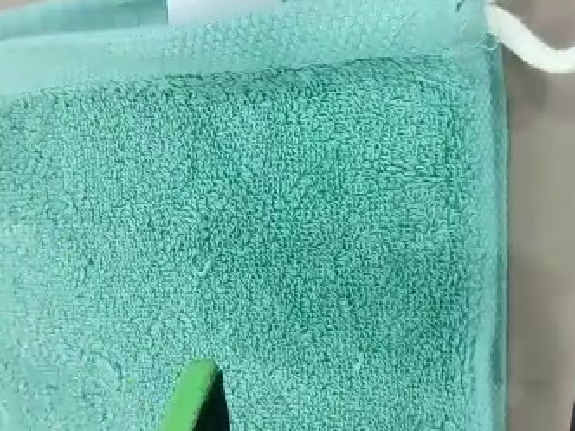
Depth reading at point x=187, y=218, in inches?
6.6 inches from the camera.
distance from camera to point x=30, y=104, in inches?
Somewhere near 7.1 inches.
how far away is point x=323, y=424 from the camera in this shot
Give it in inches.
Roughly 6.5 inches from the viewpoint.
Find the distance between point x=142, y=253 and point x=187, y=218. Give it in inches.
Looks like 0.7 inches.
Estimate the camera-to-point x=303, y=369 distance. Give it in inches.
About 6.5 inches.
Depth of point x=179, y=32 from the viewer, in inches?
I'd estimate 6.2 inches.
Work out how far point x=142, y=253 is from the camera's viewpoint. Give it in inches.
The camera is 6.9 inches from point x=142, y=253.
